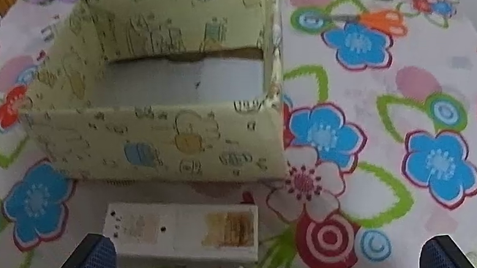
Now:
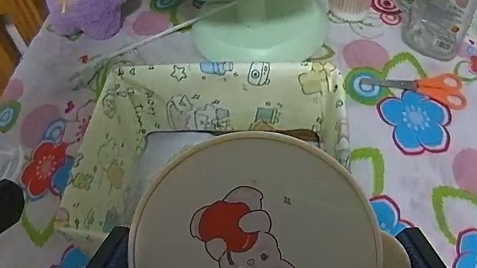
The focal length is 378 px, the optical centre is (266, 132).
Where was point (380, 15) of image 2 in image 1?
out of view
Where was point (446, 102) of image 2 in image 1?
[388, 31]
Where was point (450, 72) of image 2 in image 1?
[392, 9]
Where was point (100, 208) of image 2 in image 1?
[61, 109]
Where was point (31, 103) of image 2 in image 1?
[6, 57]
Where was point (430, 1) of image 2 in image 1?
out of view
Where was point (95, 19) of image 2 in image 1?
out of view
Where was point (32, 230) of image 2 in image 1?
out of view
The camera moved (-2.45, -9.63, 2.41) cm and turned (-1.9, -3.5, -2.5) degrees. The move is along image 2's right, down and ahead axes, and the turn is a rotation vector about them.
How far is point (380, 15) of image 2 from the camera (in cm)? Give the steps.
Match in image 1: out of view, so can't triangulate
Depth by eye ≈ 48.7 cm
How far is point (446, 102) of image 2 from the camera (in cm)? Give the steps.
Match in image 1: (388, 31)
Lens distortion: too large to triangulate
Depth by eye ≈ 39.5 cm
